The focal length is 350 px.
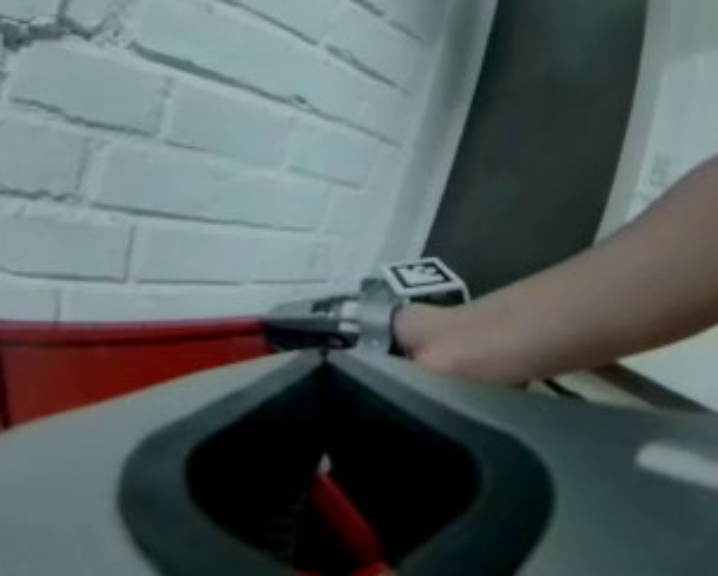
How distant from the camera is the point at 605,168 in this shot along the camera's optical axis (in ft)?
1.111

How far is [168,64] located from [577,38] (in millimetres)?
444

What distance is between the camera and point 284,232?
1.183ft

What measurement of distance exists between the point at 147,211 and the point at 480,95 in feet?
1.388

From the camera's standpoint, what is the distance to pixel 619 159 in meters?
0.328

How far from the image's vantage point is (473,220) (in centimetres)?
45.1

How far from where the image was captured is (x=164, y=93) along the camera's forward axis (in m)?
0.210

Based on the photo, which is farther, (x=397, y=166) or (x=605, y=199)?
(x=397, y=166)

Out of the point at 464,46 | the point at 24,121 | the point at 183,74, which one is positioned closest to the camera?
the point at 24,121

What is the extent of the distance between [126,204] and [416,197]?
347 mm

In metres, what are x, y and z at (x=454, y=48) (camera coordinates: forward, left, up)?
(0.385, -0.134, 0.296)

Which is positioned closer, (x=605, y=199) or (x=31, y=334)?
(x=31, y=334)

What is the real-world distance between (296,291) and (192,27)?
0.298 metres

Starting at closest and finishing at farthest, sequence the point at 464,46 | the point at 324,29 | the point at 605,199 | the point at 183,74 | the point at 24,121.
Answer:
the point at 24,121 < the point at 183,74 < the point at 324,29 < the point at 605,199 < the point at 464,46

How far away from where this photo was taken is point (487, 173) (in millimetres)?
429

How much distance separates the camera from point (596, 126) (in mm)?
336

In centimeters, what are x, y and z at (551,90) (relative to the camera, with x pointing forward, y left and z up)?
(36.0, -23.8, 21.7)

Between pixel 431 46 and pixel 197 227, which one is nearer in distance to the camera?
pixel 197 227

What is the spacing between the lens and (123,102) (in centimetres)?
19.4

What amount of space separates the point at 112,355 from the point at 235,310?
0.129 metres

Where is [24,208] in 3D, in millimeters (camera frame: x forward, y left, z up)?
(183, 234, 40)

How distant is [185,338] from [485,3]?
0.554 m

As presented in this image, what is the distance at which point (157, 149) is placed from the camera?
0.230 metres
